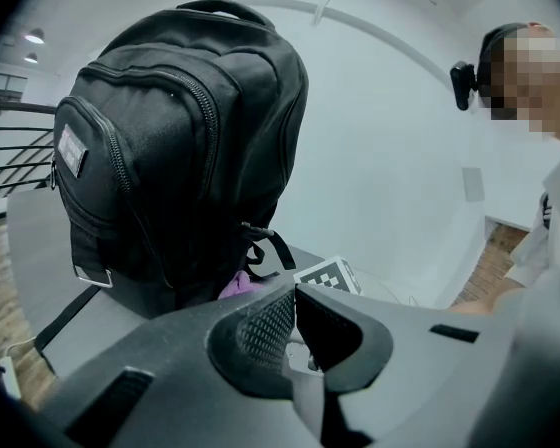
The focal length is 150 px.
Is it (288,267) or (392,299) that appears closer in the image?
(288,267)

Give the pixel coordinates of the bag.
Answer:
(193,160)

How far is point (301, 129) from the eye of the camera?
0.628 m

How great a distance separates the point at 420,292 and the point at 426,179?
0.726m

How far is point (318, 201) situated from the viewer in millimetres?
711

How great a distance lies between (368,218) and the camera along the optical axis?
696 mm

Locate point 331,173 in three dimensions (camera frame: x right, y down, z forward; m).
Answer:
(0.243, -0.240, 0.667)

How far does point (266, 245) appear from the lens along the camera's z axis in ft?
2.267

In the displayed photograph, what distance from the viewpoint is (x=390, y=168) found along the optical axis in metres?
0.615

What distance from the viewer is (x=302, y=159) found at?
0.668m

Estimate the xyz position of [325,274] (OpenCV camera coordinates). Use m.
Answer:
(0.054, 0.062, 0.174)

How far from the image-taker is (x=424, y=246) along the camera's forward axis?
0.686 metres

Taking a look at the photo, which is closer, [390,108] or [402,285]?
[390,108]

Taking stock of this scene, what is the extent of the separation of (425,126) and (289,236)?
3.245ft

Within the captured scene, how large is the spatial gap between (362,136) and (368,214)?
39.3 cm

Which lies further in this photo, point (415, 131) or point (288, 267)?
point (415, 131)

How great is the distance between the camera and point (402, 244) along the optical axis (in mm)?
703

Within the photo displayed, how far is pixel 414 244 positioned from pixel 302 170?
2.558 ft
